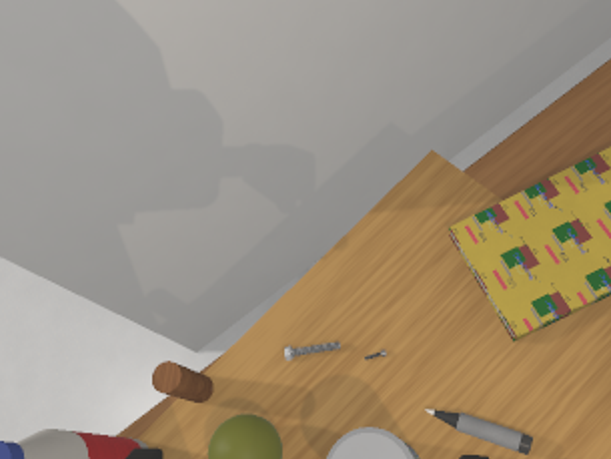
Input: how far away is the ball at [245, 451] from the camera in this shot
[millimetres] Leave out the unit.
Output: 434
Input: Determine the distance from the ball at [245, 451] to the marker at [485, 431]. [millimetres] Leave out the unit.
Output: 206
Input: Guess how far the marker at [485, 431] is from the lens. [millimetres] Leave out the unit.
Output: 437
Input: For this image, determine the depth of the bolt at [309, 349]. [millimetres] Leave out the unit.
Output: 515
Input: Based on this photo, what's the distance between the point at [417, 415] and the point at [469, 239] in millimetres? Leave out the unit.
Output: 176
